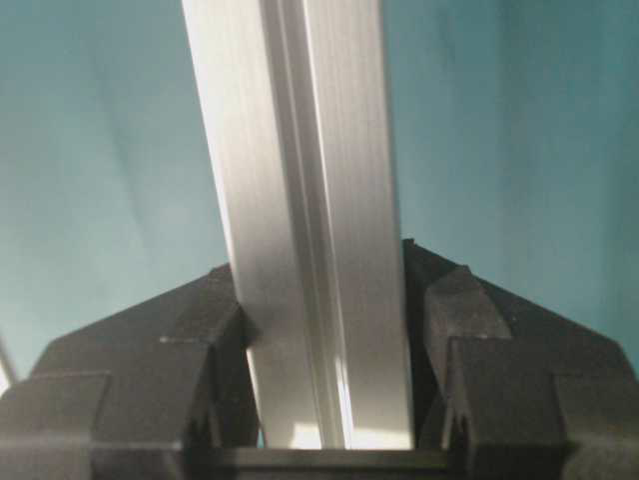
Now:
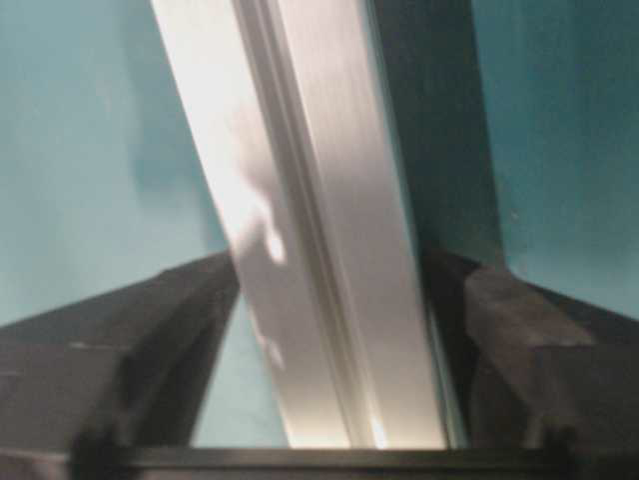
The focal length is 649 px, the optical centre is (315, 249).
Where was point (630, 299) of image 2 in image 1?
[491, 100]
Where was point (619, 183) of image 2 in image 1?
[484, 42]
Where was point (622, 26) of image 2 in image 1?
out of view
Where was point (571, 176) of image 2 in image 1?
[463, 38]
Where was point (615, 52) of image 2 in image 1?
out of view
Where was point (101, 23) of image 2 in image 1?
out of view
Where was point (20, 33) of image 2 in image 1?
out of view
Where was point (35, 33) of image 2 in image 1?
out of view
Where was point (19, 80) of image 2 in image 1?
out of view
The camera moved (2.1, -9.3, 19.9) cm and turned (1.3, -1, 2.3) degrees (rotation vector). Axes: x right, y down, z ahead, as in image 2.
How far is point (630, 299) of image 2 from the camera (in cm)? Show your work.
Same point in image 1: (491, 100)
Lens distortion: small
Corrected for the turn = (491, 100) rotated by (-1.3, 1, -2.3) degrees = (496, 108)
Parallax in y = 108 − 299 = -191 px
Pixels from centre = 108 − 249 = -141 px
Depth = (focal length × move down − pixels from centre × move ahead) / parallax = (649 × (-9.3) − (-141) × 19.9) / (-191) = (-6035.7 − (-2805.9)) / (-191) = -3229.8 / (-191) = 16.9 cm
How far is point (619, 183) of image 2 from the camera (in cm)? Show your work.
Same point in image 1: (484, 42)
Lens distortion: small
Corrected for the turn = (484, 42) rotated by (-1.3, 1, -2.3) degrees = (487, 50)
Parallax in y = 50 − 183 = -133 px
Pixels from centre = 50 − 249 = -199 px
Depth = (focal length × move down − pixels from centre × move ahead) / parallax = (649 × (-9.3) − (-199) × 19.9) / (-133) = (-6035.7 − (-3960.1)) / (-133) = -2075.6 / (-133) = 15.6 cm
